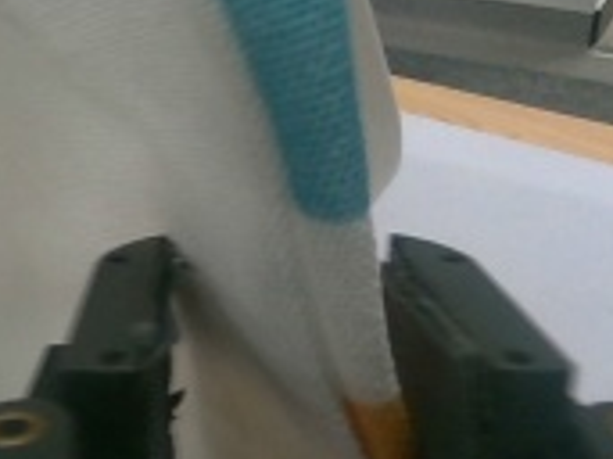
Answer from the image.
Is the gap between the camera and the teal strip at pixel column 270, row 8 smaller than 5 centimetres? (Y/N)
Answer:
N
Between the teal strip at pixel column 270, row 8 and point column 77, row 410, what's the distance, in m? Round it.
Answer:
approx. 0.04 metres
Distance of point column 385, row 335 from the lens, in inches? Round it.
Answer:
approx. 4 inches
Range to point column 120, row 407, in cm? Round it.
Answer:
approx. 7 centimetres
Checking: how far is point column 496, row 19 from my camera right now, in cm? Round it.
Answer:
approx. 184 centimetres
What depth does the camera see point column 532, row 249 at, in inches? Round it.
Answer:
approx. 14 inches
